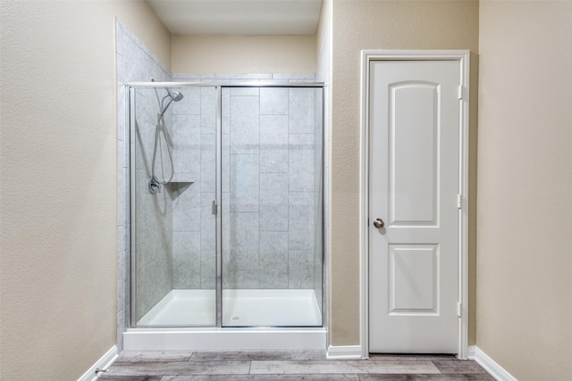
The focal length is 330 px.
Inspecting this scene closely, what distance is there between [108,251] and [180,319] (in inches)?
30.3

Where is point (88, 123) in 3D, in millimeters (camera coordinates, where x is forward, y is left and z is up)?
(2010, 1194, 404)

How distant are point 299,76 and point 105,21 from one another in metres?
1.88

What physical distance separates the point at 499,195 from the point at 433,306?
0.87 meters

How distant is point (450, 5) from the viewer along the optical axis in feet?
7.58

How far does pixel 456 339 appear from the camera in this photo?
233 cm

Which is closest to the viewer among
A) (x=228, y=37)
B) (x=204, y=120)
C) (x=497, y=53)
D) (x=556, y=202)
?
(x=556, y=202)

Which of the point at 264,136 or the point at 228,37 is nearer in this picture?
the point at 264,136

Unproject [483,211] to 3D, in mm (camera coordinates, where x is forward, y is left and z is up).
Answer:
(2248, -1336, -145)

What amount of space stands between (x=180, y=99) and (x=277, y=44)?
1.45 metres

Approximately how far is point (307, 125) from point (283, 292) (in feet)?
4.87

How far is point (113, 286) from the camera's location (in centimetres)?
232

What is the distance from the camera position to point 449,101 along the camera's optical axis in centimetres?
231

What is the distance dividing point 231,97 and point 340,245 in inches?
55.6

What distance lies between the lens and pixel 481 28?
7.53ft

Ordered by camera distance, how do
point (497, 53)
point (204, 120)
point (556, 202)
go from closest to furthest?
point (556, 202) → point (497, 53) → point (204, 120)

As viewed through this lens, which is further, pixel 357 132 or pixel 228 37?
pixel 228 37

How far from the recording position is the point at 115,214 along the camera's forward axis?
2.34 metres

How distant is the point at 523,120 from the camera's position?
6.23 feet

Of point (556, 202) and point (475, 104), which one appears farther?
point (475, 104)

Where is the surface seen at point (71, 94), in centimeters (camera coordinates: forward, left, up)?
(185, 119, 54)

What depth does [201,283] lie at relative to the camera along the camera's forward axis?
2.65 metres

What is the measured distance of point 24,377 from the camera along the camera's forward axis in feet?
5.05
